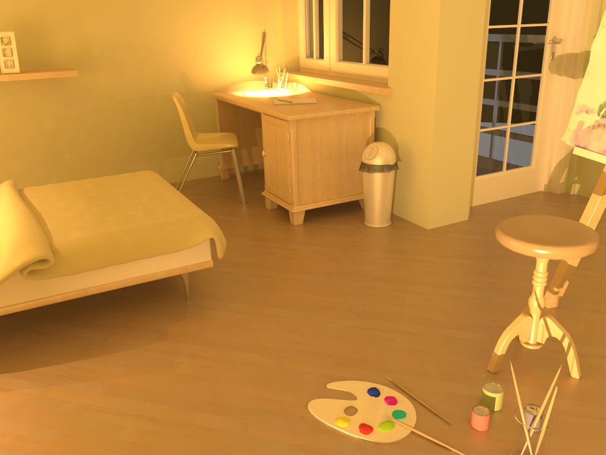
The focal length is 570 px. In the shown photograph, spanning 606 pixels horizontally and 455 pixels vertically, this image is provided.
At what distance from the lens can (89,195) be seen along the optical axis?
9.91 ft

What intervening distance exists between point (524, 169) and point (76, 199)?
3.06 metres

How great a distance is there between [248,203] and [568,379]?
2.62 m

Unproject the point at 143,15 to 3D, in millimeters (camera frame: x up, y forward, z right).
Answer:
(1596, 4288, -1199)

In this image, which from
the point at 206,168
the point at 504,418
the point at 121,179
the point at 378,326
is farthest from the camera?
the point at 206,168

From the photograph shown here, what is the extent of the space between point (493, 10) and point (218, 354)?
2755 millimetres

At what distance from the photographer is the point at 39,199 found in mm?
2971

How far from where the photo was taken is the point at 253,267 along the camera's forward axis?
10.2 ft

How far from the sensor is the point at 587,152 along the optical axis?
91.7 inches

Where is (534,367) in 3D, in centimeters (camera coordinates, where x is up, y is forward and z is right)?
(-54, 217, 89)

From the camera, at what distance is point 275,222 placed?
3.79m

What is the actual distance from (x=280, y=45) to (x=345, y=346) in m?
3.28

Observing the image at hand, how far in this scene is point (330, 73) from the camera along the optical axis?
179 inches

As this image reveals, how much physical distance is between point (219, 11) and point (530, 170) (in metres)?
2.71

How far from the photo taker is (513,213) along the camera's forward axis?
383 centimetres

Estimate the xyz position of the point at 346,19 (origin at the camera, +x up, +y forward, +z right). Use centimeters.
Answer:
(155, 422, 32)

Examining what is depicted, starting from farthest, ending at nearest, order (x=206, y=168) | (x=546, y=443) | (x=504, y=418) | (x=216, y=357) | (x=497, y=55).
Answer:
1. (x=206, y=168)
2. (x=497, y=55)
3. (x=216, y=357)
4. (x=504, y=418)
5. (x=546, y=443)

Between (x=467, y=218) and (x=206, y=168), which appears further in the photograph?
(x=206, y=168)

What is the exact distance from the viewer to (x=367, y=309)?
8.66 ft

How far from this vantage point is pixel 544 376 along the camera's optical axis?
2.12 meters

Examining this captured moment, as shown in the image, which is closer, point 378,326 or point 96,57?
point 378,326

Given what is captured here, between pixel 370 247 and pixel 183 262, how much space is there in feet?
3.88

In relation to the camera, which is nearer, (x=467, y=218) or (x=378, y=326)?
(x=378, y=326)
